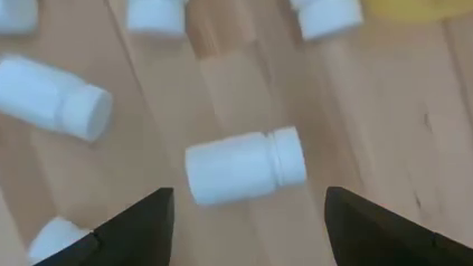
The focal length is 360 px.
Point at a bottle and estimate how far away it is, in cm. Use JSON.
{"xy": [240, 165], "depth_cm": 21.2}
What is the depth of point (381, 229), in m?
0.075
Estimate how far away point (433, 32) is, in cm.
22.9
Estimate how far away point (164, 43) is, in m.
0.247
